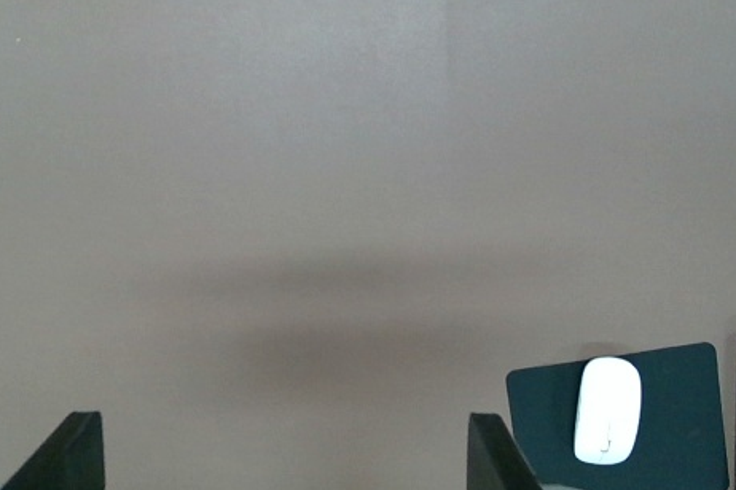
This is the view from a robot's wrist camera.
Compute the real length of the mouse. Tell me briefly. -> Best guess, 4.3 in.
Looking at the picture, what's the actual width of the mouse? Tell me briefly. -> 2.3 in or so.
Distance of the mouse from the lens? Answer in a sentence. -> The depth is 23.6 in.
